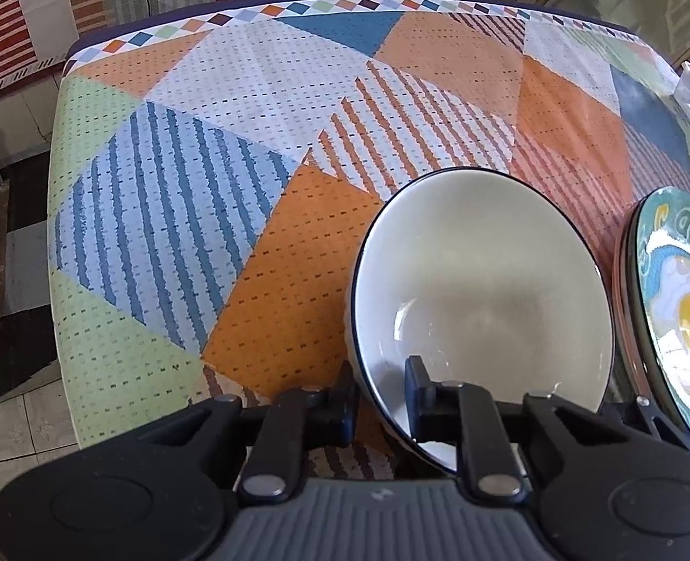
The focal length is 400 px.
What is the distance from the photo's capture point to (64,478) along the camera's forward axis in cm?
5.5

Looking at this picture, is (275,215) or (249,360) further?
(275,215)

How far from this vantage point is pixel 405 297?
0.529 ft

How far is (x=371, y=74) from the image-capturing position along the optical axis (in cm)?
26.4

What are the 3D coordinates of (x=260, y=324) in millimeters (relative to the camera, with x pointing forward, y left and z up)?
(187, 40, -21)

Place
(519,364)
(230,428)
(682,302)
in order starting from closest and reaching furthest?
(230,428) → (519,364) → (682,302)

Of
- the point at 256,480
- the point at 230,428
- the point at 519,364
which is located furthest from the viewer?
the point at 519,364

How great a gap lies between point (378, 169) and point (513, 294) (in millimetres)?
111

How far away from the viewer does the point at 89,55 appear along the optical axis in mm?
236

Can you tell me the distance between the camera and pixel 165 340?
0.176 m

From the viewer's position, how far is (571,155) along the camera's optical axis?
10.72 inches

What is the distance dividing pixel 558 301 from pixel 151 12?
110.1 centimetres

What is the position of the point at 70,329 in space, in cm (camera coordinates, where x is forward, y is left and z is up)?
(16.8, 14.0, -2.5)

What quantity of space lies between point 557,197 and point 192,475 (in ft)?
0.904

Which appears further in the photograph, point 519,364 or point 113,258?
point 113,258

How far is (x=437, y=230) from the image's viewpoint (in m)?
0.159

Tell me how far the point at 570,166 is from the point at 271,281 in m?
0.238

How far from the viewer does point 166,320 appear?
0.179 metres

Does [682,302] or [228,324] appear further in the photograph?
[682,302]

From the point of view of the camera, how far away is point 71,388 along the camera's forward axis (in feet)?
0.522

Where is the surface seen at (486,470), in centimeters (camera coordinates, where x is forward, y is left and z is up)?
(6.3, -2.5, -3.4)

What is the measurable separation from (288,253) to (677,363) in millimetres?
250

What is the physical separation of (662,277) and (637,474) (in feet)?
0.754
